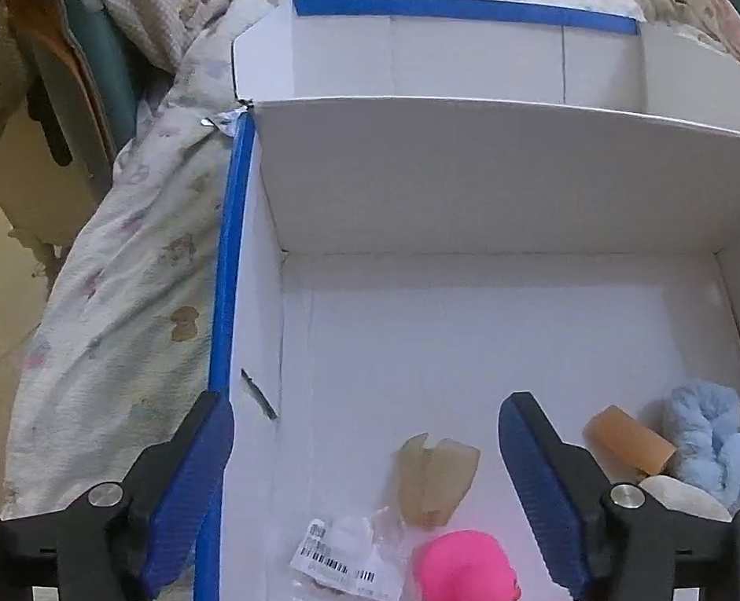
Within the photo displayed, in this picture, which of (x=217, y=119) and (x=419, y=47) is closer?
(x=419, y=47)

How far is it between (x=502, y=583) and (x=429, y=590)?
36mm

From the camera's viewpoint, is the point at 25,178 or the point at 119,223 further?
the point at 25,178

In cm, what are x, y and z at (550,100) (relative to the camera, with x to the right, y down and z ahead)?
(16.7, -18.2, 39.8)

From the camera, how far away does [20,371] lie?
2.625 ft

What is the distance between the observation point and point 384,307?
28.7cm

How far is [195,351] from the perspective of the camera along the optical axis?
11.70 inches

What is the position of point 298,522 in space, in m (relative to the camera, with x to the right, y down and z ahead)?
(-0.036, 0.115, 0.230)

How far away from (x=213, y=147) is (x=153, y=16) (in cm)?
16.5

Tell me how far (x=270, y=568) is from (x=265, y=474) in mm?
52

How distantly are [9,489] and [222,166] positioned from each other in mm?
319

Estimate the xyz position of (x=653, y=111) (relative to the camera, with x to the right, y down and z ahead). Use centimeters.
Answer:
(27.3, -17.7, 38.1)

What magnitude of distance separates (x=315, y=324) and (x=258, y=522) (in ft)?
0.398

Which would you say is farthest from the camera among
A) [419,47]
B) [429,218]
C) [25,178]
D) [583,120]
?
[25,178]

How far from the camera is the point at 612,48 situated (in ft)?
1.244

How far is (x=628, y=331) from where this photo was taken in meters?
0.279

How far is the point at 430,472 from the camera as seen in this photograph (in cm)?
23.0

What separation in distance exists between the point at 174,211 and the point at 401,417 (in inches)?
9.67

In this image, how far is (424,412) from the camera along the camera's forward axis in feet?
0.849

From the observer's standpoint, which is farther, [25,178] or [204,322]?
[25,178]

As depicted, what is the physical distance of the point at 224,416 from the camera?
11.2 centimetres

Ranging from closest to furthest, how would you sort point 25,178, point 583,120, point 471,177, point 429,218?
point 583,120 < point 471,177 < point 429,218 < point 25,178

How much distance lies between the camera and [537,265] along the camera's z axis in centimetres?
30.1
